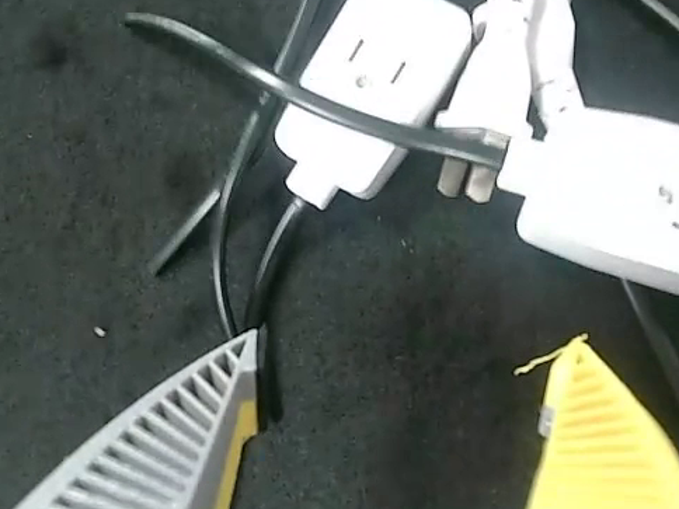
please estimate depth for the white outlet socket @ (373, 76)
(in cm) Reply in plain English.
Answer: From the lens, the white outlet socket @ (373, 76) is about 15.6 cm away.
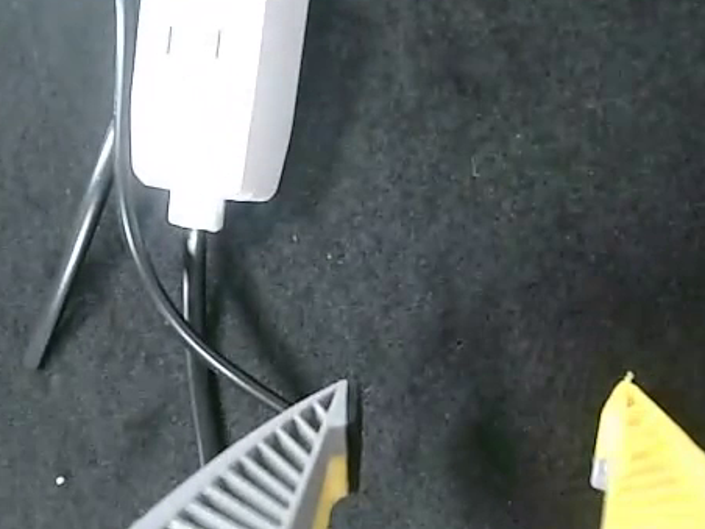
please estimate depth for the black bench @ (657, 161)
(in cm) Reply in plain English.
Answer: From the lens, the black bench @ (657, 161) is about 12.7 cm away.
